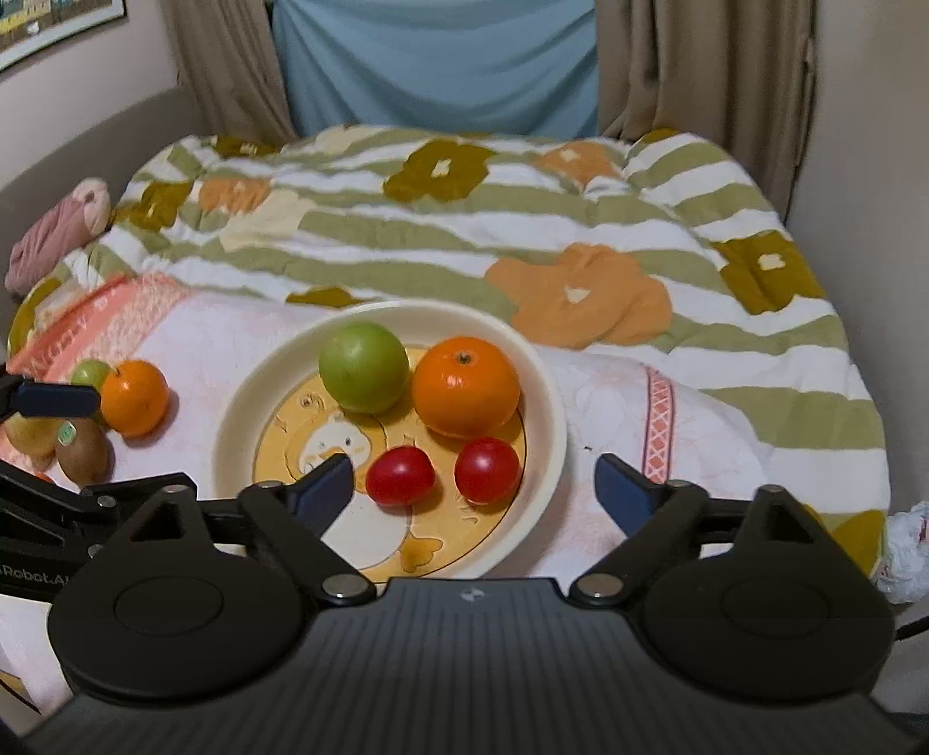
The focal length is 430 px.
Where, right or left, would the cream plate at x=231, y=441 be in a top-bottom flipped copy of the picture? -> left
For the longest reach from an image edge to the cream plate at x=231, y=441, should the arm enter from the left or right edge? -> right
